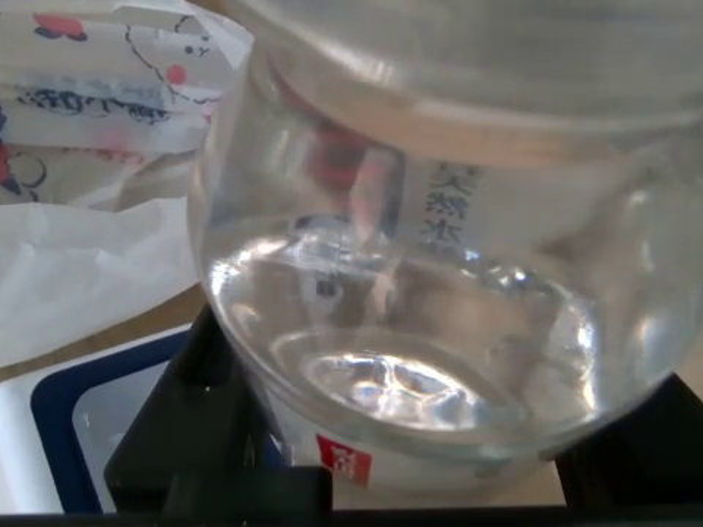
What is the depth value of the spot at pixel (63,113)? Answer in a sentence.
It's about 30.6 centimetres away.
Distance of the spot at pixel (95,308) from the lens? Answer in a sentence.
It's about 19.9 centimetres away.
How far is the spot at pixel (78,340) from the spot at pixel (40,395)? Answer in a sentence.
That's roughly 2.5 centimetres.
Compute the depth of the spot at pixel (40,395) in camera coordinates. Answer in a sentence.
Its depth is about 18.4 centimetres.
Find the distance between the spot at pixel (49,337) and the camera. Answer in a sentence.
That's 18.6 centimetres.
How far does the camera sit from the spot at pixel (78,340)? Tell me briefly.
Somewhere near 20.0 centimetres.
